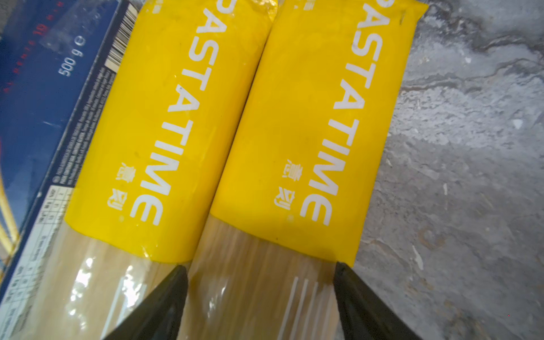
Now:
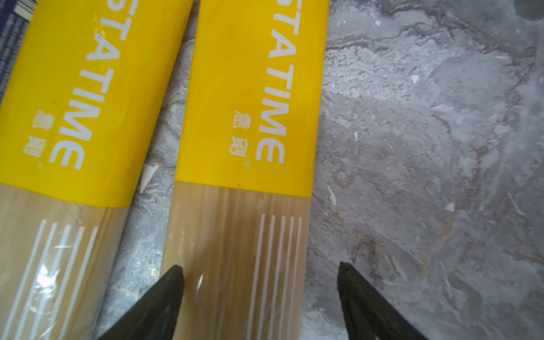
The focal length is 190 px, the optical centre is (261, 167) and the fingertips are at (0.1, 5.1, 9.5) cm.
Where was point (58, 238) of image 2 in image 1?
[133, 296]
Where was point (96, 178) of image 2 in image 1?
[171, 234]
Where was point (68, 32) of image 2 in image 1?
[151, 83]
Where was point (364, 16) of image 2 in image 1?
[451, 52]
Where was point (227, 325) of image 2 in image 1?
out of view
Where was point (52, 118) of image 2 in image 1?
[133, 170]
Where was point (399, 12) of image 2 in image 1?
[494, 47]
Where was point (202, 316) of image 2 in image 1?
out of view
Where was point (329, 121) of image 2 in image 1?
[412, 171]
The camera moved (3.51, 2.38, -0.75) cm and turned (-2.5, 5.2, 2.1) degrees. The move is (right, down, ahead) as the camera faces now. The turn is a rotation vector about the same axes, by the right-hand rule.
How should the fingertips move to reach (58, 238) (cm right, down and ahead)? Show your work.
Same point in image 1: (133, 296)
Lens distortion: small
Corrected for the turn = (133, 296) rotated by (2.5, -5.2, -2.1) degrees = (116, 297)
Shift in y = 297 − 238 = 59 px
Pixels from centre = 297 − 167 = 130 px
Depth = (focal length × move down − pixels from centre × move ahead) / shift = (190 × 2.38 − 130 × (-0.75)) / 59 = (452.2 − (-97.5)) / 59 = 549.7 / 59 = 9.3 cm
Right of the camera ≈ -9.9 cm
Down from the camera ≈ 3.2 cm
From the fingertips = (right, down, depth) − fingertips = (-9.9, 3.2, 9.3) − (0.1, 5.1, 9.5) = (-10.0, -1.9, -0.2) cm
Would the fingertips close on that exact spot? no
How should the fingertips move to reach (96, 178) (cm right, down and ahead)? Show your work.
Same point in image 1: (171, 234)
Lens distortion: small
Corrected for the turn = (171, 234) rotated by (2.5, -5.2, -2.1) degrees = (153, 231)
Shift in x = 153 − 96 = 57 px
Pixels from centre = 153 − 261 = -108 px
Depth = (focal length × move right − pixels from centre × move ahead) / shift = (190 × 3.51 − (-108) × (-0.75)) / 57 = (666.9 − 81) / 57 = 585.9 / 57 = 10.3 cm
Right of the camera = (x − centre x) × depth / focal length = (96 − 261) × 10.3 / 190 = -8.9 cm
Down from the camera = (y − centre y) × depth / focal length = (178 − 167) × 10.3 / 190 = 0.6 cm
From the fingertips = (right, down, depth) − fingertips = (-8.9, 0.6, 10.3) − (0.1, 5.1, 9.5) = (-9.0, -4.5, 0.8) cm
Would the fingertips close on that exact spot? no
